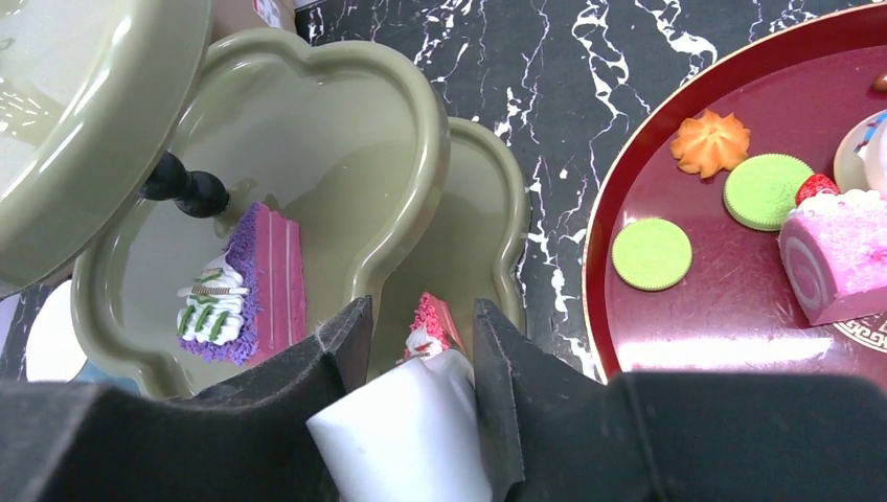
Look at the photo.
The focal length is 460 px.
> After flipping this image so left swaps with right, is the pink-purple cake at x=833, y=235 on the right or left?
left
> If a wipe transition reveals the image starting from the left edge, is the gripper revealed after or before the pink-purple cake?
before
